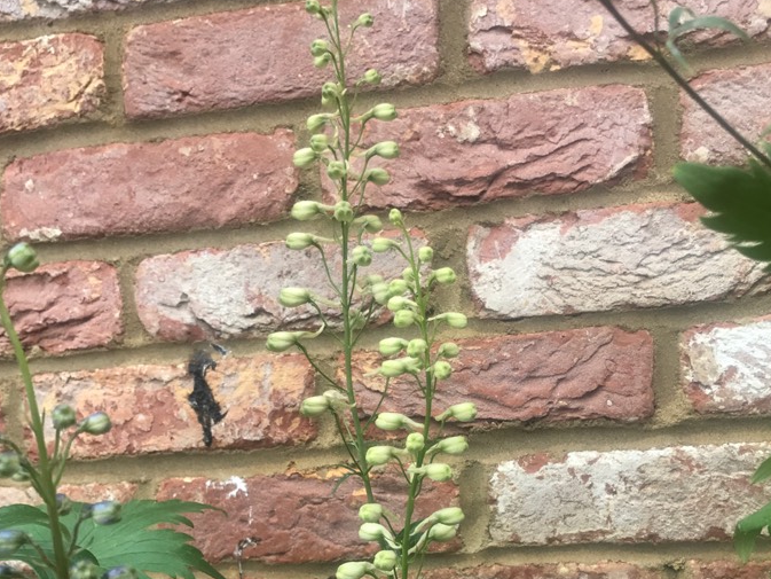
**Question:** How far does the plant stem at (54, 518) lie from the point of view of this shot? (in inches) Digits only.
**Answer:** 24

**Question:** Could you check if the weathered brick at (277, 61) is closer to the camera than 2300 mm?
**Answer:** yes

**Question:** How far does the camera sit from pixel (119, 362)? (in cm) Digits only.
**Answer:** 96

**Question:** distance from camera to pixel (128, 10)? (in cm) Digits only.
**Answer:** 95

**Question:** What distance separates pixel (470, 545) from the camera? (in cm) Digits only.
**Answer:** 93

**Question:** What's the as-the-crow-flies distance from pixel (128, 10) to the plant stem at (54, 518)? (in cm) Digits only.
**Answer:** 47

